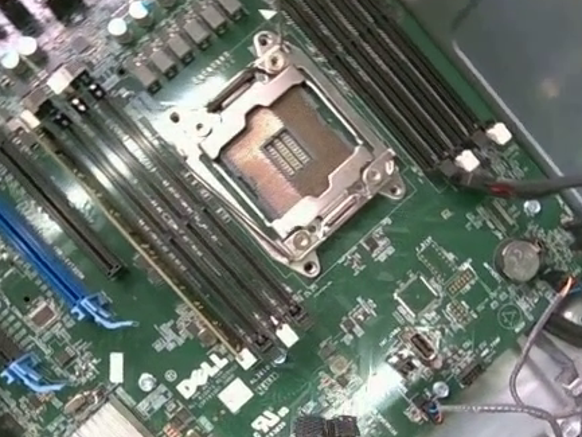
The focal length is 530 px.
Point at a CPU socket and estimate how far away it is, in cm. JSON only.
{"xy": [288, 153], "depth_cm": 25.2}
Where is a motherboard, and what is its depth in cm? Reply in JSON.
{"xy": [174, 230], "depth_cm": 24.8}
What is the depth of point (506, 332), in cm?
26.5
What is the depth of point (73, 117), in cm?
24.0
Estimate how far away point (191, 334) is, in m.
0.251
